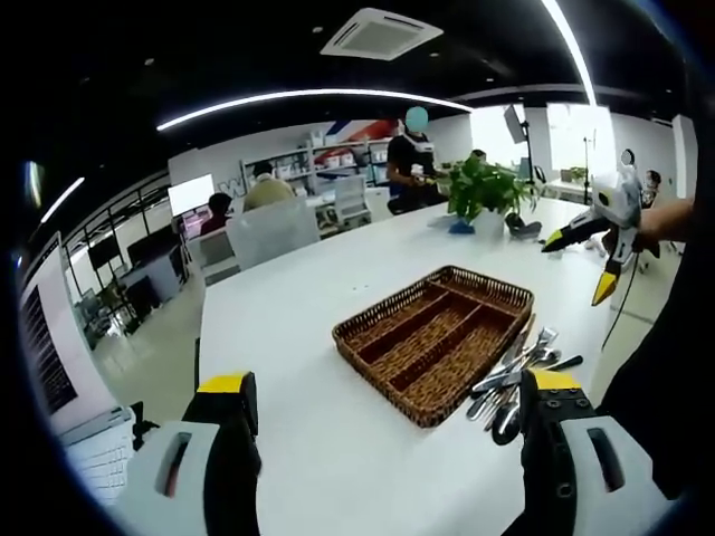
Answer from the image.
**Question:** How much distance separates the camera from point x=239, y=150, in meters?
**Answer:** Point x=239, y=150 sits about 4.033 meters away.

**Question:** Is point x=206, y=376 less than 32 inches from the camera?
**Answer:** Yes.

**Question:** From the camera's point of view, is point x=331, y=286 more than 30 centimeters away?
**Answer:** Yes.

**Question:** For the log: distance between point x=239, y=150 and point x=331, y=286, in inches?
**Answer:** Straight line: 208.0 inches.

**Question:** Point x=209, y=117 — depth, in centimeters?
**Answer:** About 278.1 centimeters from the camera.

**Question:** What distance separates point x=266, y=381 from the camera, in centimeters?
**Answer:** 38.2 centimeters from the camera.

